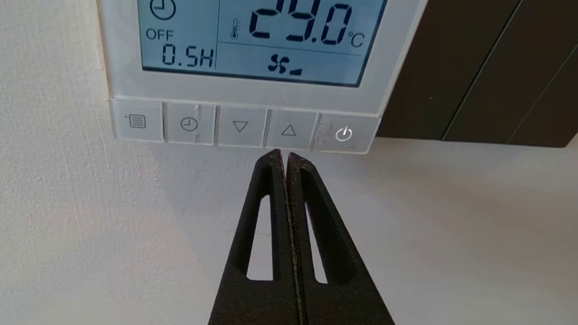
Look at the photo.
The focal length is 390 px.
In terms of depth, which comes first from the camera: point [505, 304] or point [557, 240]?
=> Point [557, 240]
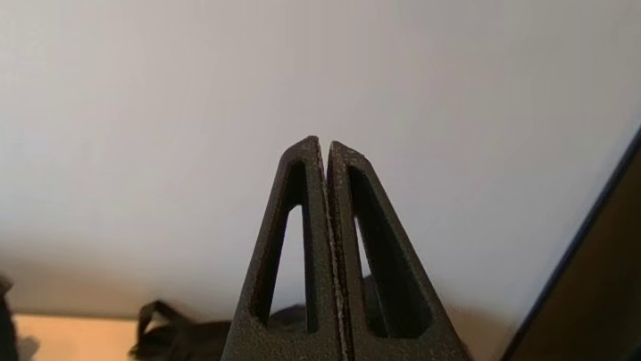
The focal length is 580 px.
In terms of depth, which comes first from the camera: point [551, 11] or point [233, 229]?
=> Point [551, 11]
